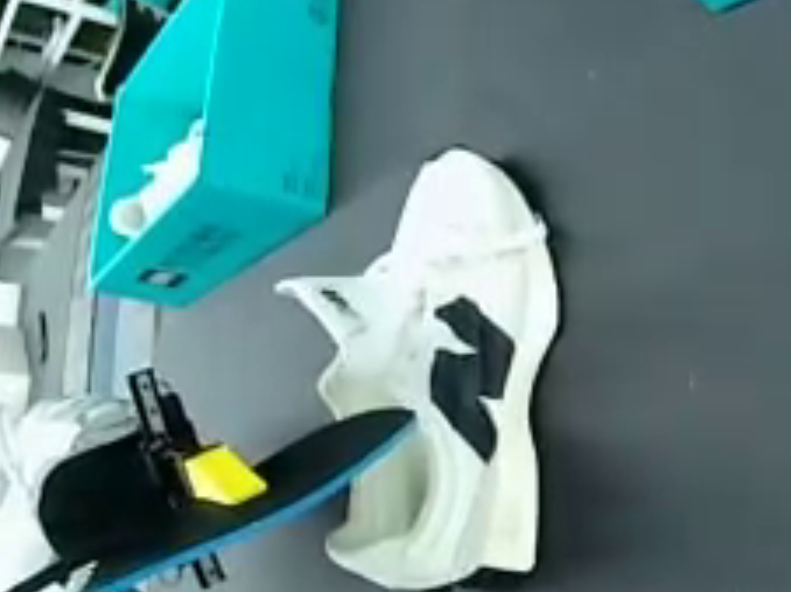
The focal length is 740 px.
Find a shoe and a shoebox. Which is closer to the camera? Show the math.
Shoe: at (446, 331), depth ~ 43.6 cm
Shoebox: at (236, 61), depth ~ 63.8 cm
Compare the depths: 43.6 < 63.8
Answer: shoe
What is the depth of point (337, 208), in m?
0.68
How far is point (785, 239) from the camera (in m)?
0.35
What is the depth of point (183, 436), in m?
0.40
